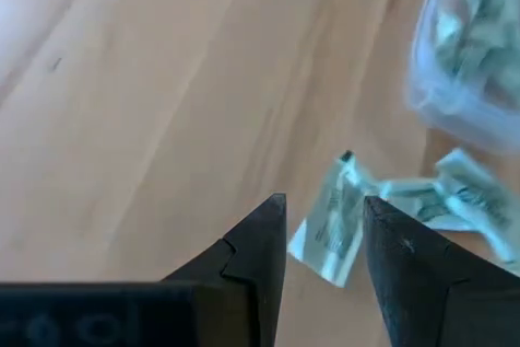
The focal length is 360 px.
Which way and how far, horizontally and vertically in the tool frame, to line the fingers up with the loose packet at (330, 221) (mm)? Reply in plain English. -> Aligning the claw with the loose packet at (330, 221) in the end effector's frame takes 6 mm to the right and 34 mm down.
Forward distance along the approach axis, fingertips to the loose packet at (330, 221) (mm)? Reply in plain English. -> The forward distance from the fingertips along the gripper's pointing direction to the loose packet at (330, 221) is 54 mm.
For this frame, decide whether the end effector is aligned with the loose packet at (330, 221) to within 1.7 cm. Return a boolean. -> false
